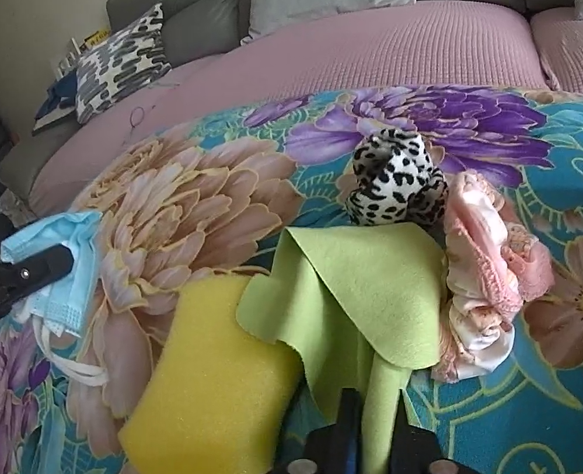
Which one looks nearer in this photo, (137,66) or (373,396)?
(373,396)

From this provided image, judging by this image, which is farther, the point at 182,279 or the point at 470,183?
the point at 182,279

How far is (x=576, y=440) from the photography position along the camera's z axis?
81mm

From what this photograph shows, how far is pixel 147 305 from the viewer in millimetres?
230

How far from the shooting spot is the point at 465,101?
0.254m

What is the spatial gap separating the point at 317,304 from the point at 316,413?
4.8 cm

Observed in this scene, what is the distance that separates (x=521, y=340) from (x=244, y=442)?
0.115m

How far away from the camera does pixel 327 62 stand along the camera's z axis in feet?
1.458

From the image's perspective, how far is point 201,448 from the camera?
0.115 meters

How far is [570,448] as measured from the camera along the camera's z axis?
8.0 centimetres

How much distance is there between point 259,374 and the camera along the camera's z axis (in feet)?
0.414

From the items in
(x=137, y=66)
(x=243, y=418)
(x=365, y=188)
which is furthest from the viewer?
(x=137, y=66)

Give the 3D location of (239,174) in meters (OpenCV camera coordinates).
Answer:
(-0.044, -0.052, 0.294)

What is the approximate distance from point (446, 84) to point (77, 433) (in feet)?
1.338

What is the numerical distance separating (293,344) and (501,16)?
0.706m

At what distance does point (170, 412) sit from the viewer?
13.0cm

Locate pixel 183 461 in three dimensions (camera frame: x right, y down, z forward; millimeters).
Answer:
(-46, 82, 114)

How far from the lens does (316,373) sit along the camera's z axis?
12.0cm

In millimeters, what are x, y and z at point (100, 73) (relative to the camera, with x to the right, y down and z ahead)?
(-681, -588, 1030)

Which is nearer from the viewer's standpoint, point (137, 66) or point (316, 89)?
point (316, 89)

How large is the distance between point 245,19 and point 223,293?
42.86 inches

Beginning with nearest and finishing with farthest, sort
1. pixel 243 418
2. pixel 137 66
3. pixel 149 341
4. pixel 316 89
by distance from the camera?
pixel 243 418 < pixel 149 341 < pixel 316 89 < pixel 137 66

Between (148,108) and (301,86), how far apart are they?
0.540m
